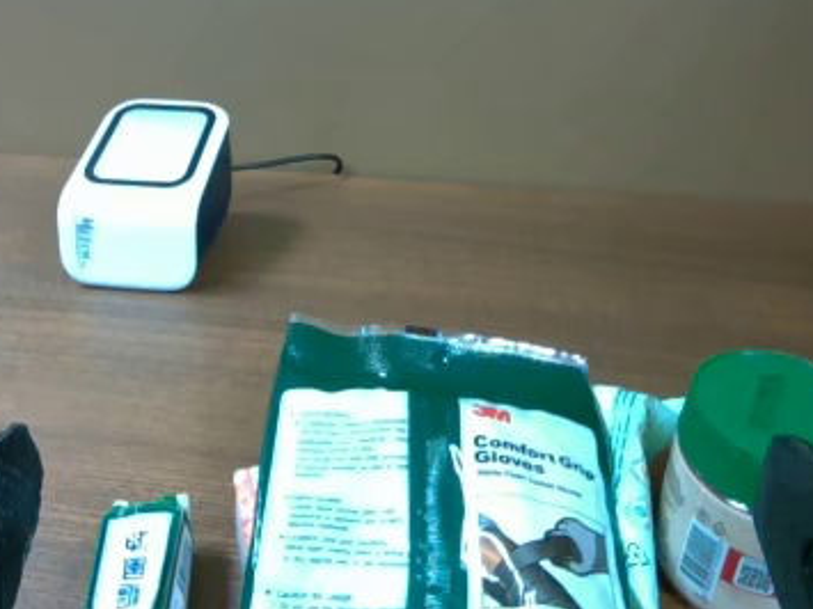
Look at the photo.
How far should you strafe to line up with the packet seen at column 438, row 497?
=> 1.3 centimetres to the right
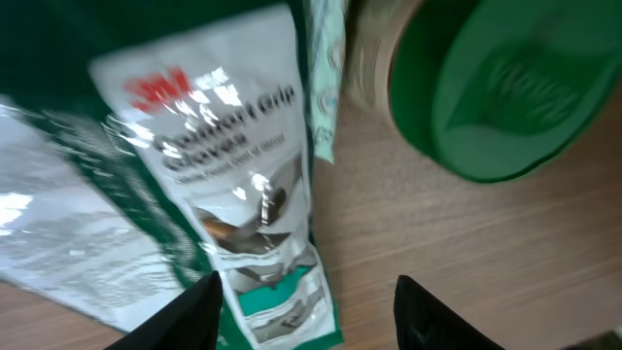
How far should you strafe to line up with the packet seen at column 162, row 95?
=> 4.3 centimetres to the left
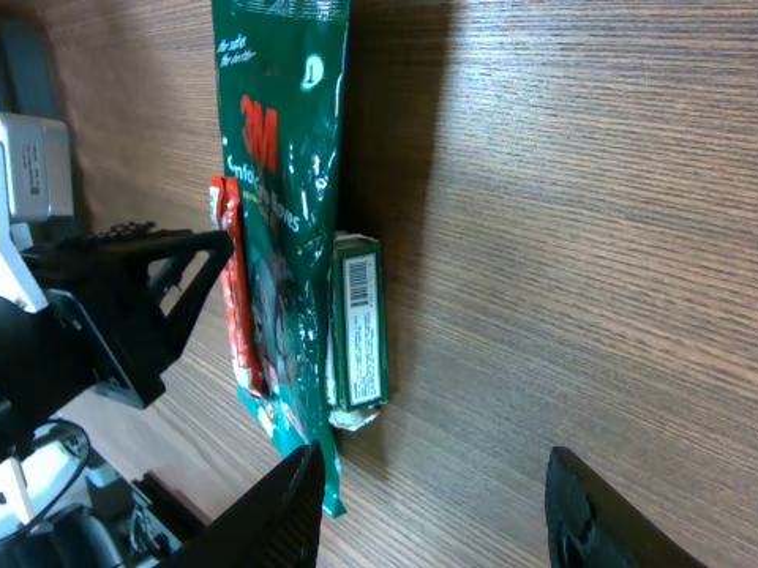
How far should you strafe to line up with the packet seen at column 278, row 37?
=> 7.0 centimetres to the left
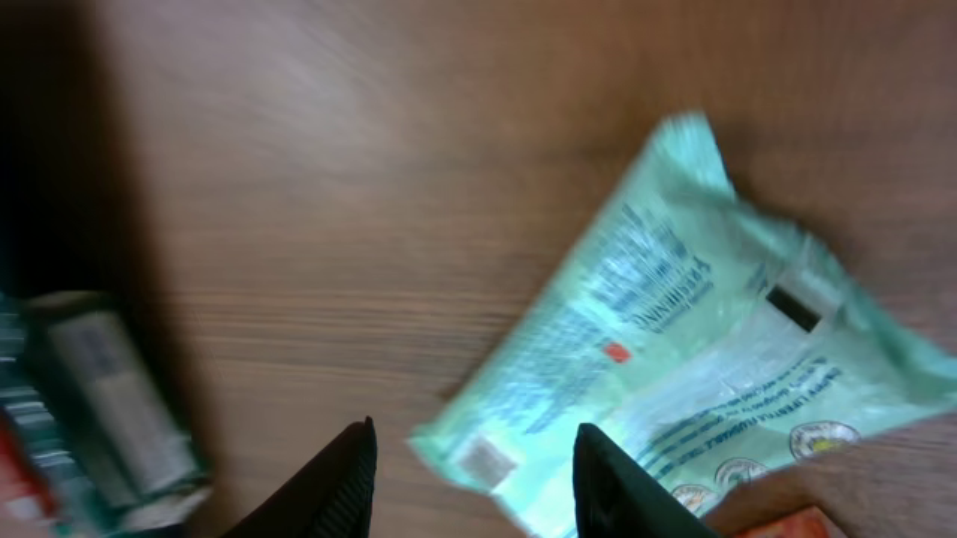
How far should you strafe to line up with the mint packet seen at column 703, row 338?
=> 4.9 centimetres to the right
